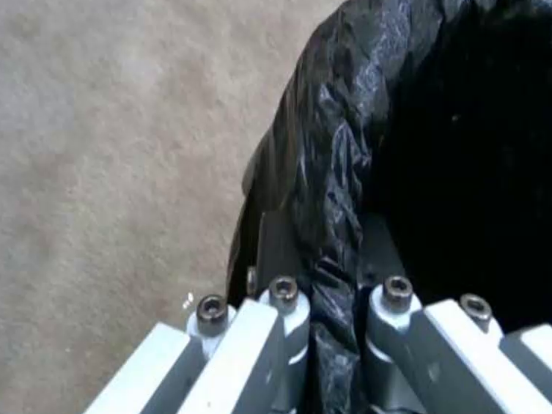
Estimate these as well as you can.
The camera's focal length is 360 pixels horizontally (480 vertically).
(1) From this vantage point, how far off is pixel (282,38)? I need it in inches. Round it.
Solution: roughly 30 inches
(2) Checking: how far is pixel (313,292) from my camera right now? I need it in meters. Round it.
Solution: roughly 0.10 meters
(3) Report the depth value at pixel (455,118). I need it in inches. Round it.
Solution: roughly 7 inches
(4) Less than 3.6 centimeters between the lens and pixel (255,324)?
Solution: no
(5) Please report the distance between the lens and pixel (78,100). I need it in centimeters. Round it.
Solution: roughly 48 centimeters
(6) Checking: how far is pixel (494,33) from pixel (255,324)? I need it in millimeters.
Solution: roughly 149 millimeters
